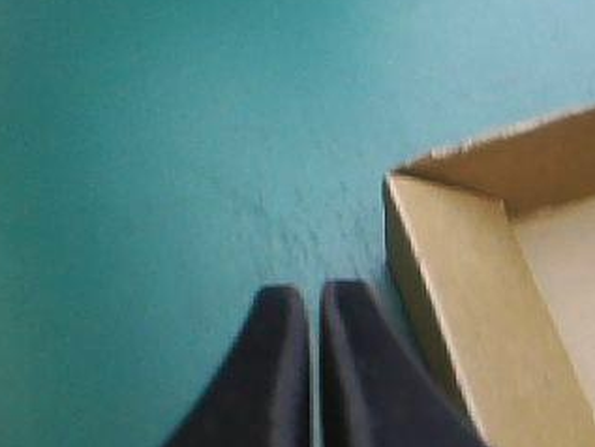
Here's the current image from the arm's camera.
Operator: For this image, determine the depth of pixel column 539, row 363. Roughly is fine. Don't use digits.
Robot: Forty-five centimetres
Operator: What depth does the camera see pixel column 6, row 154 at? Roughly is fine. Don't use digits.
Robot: Fifty-seven centimetres
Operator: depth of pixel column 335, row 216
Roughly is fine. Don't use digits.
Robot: Fifty-three centimetres
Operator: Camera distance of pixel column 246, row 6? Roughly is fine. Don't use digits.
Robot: Fifty-nine centimetres
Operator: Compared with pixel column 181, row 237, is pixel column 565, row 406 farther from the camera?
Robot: No
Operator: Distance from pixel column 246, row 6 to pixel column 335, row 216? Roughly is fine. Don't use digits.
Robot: Sixteen centimetres
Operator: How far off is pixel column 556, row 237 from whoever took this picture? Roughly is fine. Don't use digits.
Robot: Fifty-one centimetres
